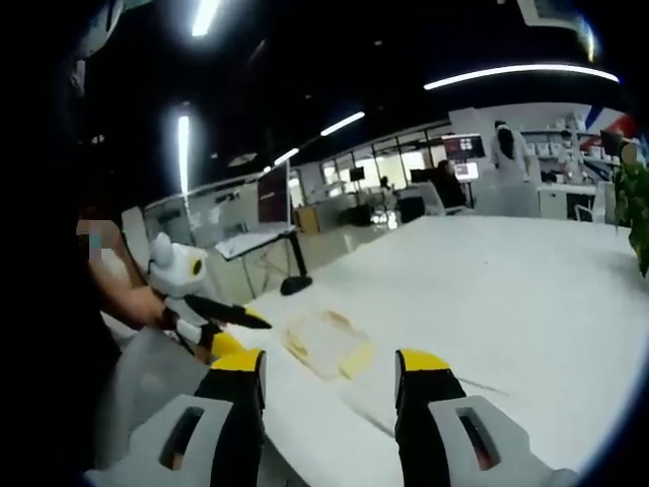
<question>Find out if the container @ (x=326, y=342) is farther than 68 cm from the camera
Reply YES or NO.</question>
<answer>NO</answer>
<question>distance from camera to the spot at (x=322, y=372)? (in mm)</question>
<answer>approximately 285 mm</answer>
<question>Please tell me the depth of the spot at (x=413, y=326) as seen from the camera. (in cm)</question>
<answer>approximately 33.7 cm</answer>
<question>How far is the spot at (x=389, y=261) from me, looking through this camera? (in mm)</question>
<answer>approximately 660 mm</answer>
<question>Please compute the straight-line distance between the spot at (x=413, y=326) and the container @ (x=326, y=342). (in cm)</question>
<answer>approximately 15.6 cm</answer>
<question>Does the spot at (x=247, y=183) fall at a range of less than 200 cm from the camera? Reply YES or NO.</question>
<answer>NO</answer>
